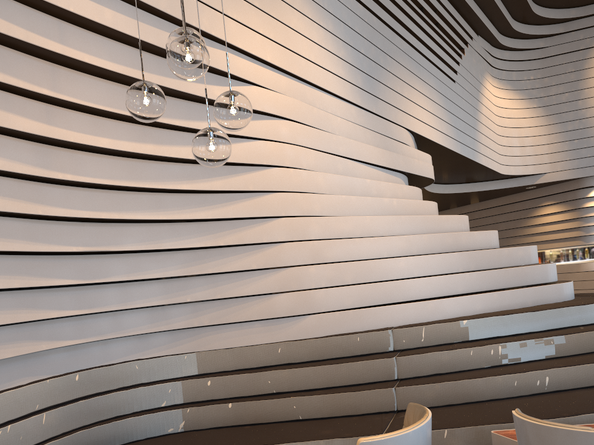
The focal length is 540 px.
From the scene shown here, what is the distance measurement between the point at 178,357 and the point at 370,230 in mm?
1814

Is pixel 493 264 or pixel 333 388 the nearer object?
pixel 333 388

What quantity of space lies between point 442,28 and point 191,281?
6.05 metres

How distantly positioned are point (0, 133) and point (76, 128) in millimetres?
378

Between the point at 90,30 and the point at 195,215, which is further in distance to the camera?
the point at 195,215

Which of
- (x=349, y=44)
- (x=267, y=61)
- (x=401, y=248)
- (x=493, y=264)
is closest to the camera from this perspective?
(x=267, y=61)

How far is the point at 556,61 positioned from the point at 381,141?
6848mm

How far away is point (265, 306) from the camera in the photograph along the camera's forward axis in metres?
3.78

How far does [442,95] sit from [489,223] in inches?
236

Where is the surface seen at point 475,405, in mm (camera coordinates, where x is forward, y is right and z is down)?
(3521, 1206, 1232)

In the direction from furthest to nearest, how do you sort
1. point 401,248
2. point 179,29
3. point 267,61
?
point 401,248 > point 267,61 > point 179,29

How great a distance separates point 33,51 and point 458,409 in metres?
3.19

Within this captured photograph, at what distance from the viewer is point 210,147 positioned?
2238 mm

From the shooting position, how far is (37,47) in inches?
101

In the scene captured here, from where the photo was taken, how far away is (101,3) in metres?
2.79

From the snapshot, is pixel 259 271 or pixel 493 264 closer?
pixel 259 271

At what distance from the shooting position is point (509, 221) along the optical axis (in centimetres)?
1210

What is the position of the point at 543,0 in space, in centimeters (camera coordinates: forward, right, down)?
(992, 433, -385)

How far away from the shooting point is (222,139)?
226cm

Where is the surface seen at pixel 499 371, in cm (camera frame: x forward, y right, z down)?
(369, 143, 105)

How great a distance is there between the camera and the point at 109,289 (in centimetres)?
334

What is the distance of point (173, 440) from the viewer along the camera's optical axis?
133 inches

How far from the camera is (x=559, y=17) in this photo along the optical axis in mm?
10244
